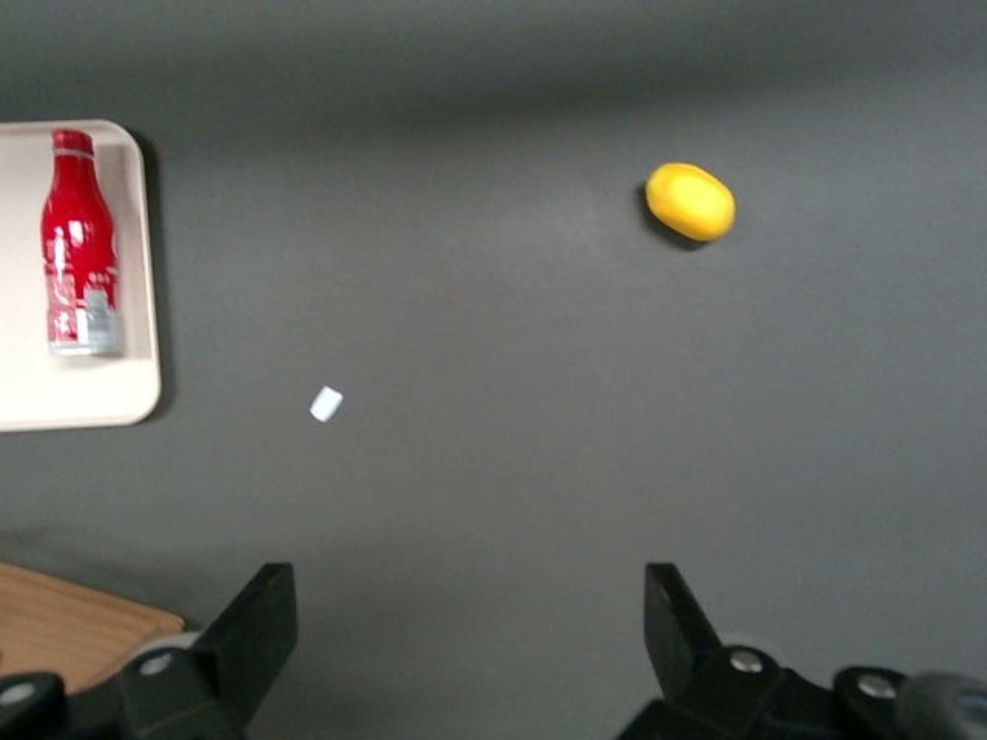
The beige tray at (50, 392) lies at roughly 524 mm from the camera.
The bottle at (77, 222) lies at roughly 480 mm from the camera.
The length of the bottle at (77, 222) is about 184 mm.
Straight-line distance, the beige tray at (50, 392) to the bottle at (77, 222): 157 mm.
